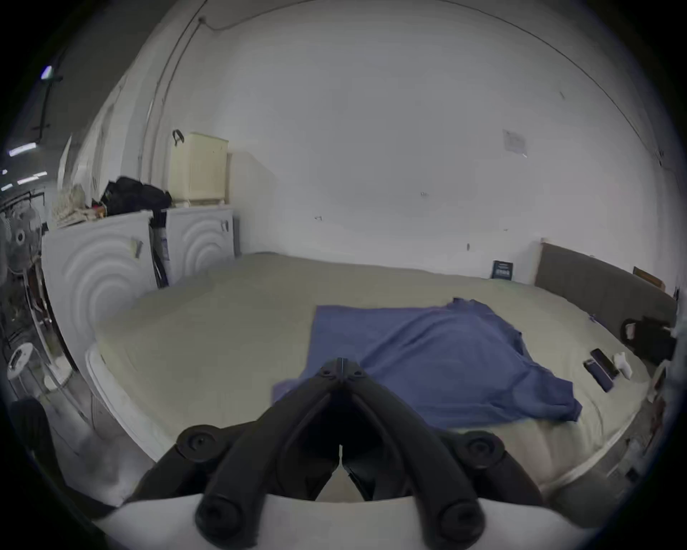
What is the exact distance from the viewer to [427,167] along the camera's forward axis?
104.6 centimetres

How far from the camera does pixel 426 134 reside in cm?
98.1

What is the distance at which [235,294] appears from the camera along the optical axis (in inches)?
26.21

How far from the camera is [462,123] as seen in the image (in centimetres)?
90.5

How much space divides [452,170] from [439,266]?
0.618 metres

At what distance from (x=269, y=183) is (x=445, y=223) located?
1.183 m

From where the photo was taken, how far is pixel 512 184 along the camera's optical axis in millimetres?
952

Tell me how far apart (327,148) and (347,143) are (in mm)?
130

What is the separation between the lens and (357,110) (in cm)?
99.8

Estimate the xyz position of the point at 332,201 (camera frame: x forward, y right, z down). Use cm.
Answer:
(121.0, -7.3, -46.6)

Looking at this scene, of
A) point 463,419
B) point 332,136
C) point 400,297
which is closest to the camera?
point 463,419

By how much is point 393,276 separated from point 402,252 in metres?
0.268

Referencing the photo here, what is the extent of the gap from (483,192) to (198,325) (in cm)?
155.4

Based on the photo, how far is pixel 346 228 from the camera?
49.07 inches

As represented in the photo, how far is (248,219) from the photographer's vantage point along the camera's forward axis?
53.07 inches

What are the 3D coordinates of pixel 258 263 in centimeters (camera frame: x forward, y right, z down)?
(107.3, -47.8, -7.2)

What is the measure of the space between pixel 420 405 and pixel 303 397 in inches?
12.16

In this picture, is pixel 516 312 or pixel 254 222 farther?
pixel 254 222

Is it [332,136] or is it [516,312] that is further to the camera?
[332,136]

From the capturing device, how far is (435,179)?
106.1 cm

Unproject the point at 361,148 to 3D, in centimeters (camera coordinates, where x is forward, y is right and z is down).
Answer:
(108.0, 10.9, -77.7)

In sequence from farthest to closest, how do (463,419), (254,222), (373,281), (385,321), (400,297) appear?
1. (254,222)
2. (373,281)
3. (400,297)
4. (385,321)
5. (463,419)

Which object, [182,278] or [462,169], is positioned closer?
[182,278]
